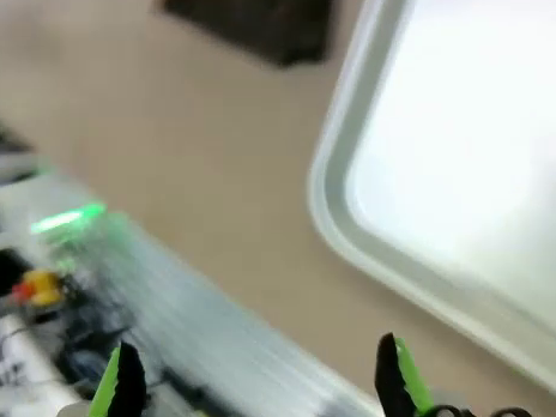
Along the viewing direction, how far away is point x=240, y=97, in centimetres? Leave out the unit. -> 34.5
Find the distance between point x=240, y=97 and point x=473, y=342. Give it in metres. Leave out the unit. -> 0.256
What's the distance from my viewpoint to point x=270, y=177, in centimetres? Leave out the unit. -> 34.4
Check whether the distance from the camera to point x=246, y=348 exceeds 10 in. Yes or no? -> yes
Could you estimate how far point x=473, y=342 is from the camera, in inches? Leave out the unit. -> 10.7
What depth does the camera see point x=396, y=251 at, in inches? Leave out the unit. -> 11.2
